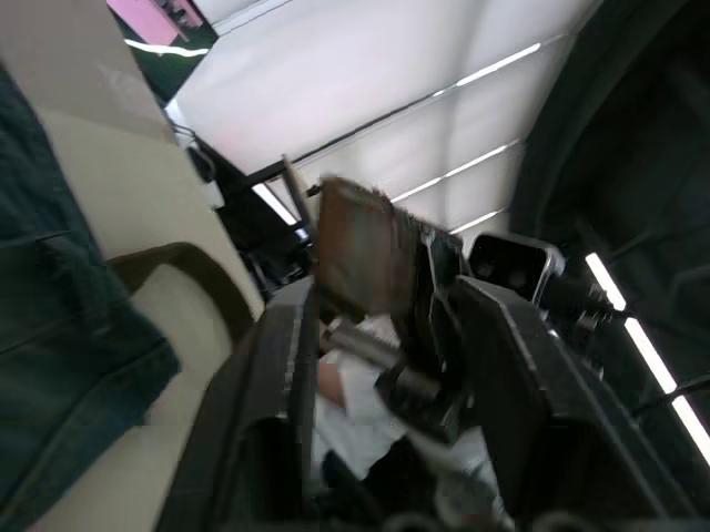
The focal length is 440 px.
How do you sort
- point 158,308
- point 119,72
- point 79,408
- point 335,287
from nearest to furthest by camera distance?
point 335,287
point 79,408
point 158,308
point 119,72

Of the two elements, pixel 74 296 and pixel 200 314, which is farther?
pixel 200 314

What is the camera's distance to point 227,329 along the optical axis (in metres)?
0.443

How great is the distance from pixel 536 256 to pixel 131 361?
22.6 centimetres

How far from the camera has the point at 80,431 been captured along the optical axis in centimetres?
18.6

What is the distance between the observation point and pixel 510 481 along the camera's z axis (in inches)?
2.80

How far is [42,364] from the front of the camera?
19.0 centimetres

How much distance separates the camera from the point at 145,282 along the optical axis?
0.333 metres

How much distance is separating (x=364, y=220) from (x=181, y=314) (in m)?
0.296

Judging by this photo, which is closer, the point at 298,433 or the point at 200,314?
the point at 298,433

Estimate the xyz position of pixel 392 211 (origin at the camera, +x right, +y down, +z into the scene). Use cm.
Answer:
(1.0, -1.5, 11.6)

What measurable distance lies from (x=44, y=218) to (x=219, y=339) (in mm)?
197

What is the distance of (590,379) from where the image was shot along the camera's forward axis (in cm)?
6.6

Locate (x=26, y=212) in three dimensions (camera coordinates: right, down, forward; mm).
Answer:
(-178, -29, 235)

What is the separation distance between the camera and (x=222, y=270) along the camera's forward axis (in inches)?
17.77

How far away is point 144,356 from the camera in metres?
0.252

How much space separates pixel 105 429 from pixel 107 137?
280 mm

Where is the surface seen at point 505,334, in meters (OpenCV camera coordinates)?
(0.025, 0.012, 0.074)

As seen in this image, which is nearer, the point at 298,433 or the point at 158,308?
the point at 298,433

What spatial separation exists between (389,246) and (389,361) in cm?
5.9

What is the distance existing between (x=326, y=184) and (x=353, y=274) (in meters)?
0.024

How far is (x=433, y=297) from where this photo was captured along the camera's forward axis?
0.122 meters

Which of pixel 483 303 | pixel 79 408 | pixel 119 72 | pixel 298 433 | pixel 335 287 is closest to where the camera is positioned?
pixel 298 433
